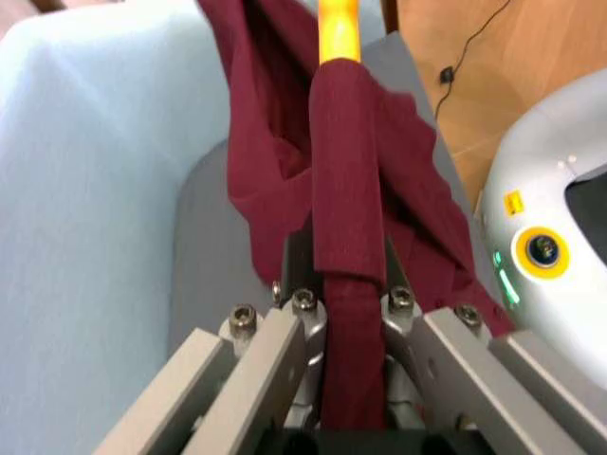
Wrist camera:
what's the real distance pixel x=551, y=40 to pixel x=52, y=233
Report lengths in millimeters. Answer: 1387 millimeters.
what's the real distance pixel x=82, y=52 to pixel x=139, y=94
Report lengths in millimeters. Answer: 108 millimeters.
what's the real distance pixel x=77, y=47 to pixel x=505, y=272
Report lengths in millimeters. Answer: 892 millimeters.
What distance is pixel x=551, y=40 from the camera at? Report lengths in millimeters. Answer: 986 millimeters.
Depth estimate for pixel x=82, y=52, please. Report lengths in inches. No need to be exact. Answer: 23 inches.
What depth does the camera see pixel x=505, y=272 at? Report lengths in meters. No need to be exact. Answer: 0.60 meters.
